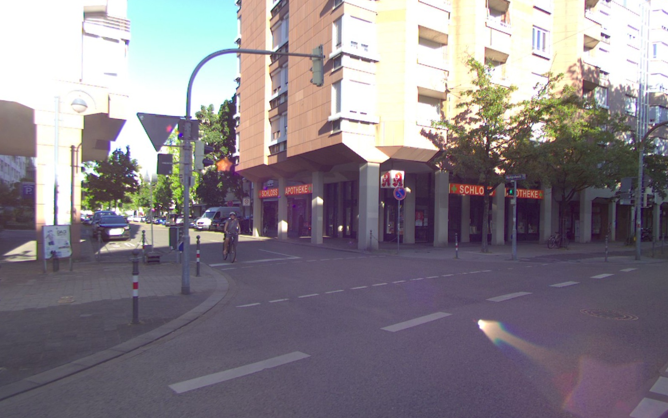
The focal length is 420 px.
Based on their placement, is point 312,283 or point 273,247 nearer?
point 312,283

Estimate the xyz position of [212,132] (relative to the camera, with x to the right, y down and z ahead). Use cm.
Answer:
(-1096, -661, 3793)

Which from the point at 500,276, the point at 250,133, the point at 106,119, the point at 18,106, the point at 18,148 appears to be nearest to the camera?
the point at 500,276

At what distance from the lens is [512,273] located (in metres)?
12.0

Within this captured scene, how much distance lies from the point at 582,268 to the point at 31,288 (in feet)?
49.3

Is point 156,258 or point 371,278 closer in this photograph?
point 371,278

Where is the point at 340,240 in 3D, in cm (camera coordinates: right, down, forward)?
(43, 191, 2653)

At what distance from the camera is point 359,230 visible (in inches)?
835

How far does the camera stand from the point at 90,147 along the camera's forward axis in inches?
890

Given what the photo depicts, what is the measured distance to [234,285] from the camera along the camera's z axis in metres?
9.52

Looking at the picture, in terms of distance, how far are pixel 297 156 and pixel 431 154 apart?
7.56 meters

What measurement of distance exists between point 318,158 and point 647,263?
15.6 m

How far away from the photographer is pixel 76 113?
46.4 feet

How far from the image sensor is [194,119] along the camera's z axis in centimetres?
866

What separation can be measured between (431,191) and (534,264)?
12312 mm

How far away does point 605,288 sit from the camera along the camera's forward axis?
932 cm

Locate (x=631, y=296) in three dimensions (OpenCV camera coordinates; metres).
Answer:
(5.71, 1.62, 8.19)

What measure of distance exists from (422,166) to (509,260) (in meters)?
9.07

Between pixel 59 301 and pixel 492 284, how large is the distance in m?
8.74

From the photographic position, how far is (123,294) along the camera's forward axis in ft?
25.9

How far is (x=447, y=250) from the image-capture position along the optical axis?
65.8ft

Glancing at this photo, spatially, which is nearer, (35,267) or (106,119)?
(35,267)

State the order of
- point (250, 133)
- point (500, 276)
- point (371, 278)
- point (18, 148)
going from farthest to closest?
point (250, 133)
point (18, 148)
point (500, 276)
point (371, 278)
